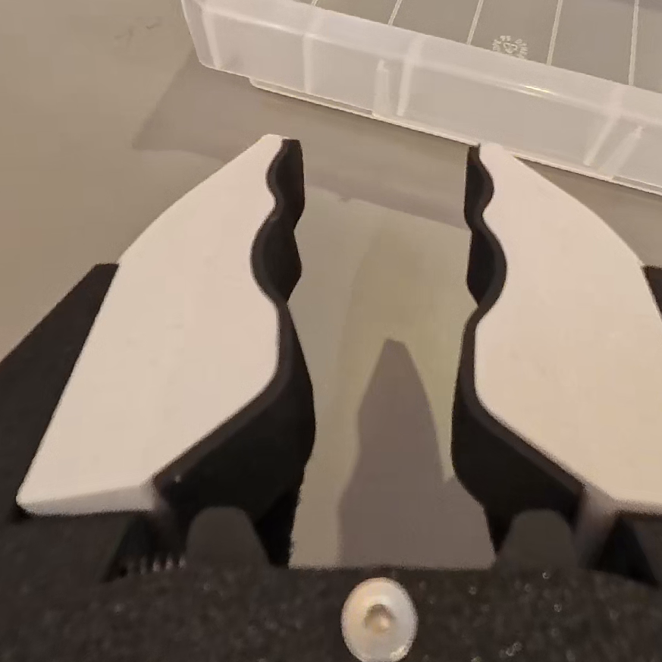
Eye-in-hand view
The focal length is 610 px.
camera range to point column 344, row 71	0.182 meters
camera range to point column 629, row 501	0.065 meters
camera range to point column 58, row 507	0.069 meters
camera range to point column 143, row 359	0.081 meters
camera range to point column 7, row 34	0.235 meters
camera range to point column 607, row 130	0.166 meters
